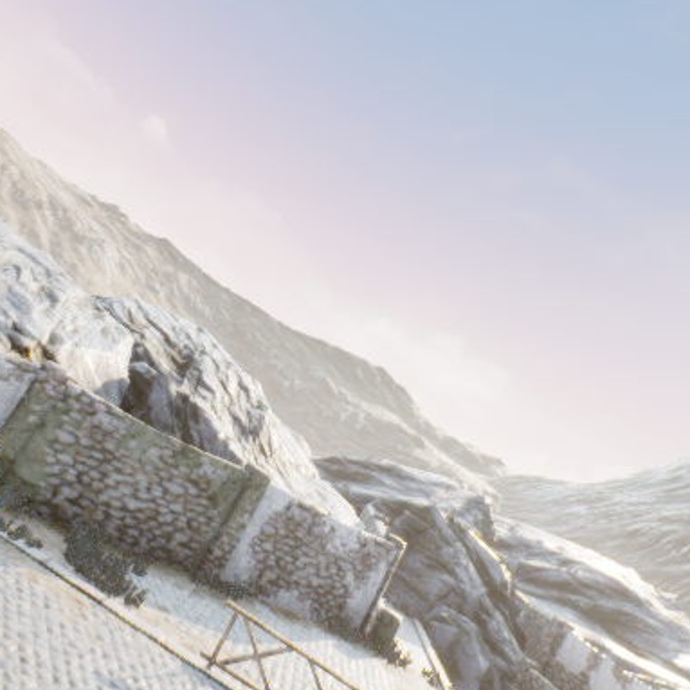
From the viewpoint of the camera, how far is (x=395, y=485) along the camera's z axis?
37.3 metres

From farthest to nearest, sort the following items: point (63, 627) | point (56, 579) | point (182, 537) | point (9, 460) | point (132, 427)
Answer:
point (182, 537) > point (132, 427) > point (9, 460) > point (56, 579) > point (63, 627)

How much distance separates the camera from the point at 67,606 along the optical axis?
35.2ft

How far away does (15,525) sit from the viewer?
12558mm

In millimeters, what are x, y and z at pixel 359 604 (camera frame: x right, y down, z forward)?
(360, 8161, 19314)

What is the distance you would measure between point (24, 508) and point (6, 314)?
4.81m

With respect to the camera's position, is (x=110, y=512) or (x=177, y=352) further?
(x=177, y=352)

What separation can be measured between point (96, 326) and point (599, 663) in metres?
22.8

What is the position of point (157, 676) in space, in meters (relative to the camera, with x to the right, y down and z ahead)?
(-3.29, 5.67, 10.34)

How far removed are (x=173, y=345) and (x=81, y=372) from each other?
926 centimetres

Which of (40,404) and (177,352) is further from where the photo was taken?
(177,352)

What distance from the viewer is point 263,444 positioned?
984 inches

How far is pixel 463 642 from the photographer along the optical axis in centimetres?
2563

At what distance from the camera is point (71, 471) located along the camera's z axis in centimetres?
1402

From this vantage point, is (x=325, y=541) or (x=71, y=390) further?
(x=325, y=541)

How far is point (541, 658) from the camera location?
26297 mm

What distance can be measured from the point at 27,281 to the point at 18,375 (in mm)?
4087

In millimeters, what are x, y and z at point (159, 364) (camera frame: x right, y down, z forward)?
(-7221, 701, 21931)

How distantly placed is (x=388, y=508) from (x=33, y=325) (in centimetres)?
2202

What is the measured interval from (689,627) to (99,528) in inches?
1458

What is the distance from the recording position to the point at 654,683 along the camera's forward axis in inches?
1105

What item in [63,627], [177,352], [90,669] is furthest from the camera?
[177,352]

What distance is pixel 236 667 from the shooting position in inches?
489
